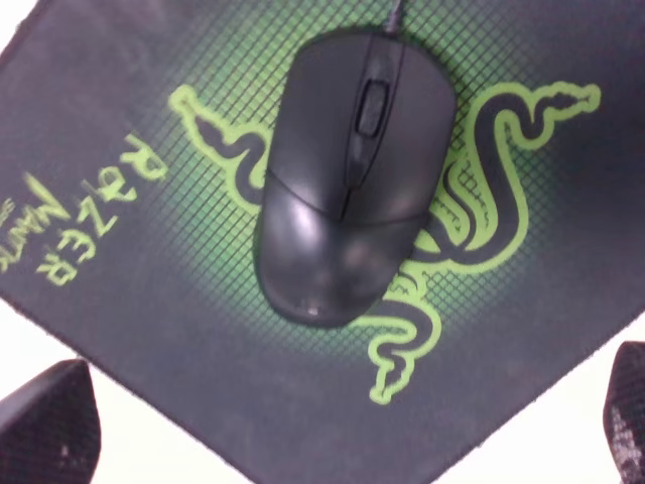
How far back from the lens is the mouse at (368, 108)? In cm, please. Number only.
19.5
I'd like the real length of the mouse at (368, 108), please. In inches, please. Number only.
4.2
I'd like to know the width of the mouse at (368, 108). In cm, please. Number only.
5.6
